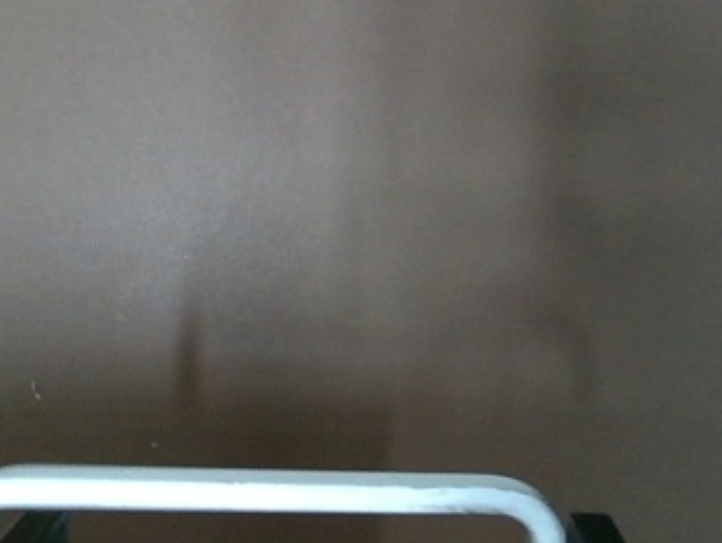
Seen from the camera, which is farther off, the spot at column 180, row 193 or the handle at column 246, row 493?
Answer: The spot at column 180, row 193.
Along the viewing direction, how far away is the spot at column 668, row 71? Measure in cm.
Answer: 34.0 centimetres.
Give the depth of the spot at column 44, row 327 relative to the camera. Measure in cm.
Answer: 36.2 centimetres.
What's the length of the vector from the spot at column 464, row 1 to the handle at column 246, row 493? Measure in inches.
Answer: 8.7 inches.
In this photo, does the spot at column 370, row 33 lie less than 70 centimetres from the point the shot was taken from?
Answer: Yes.
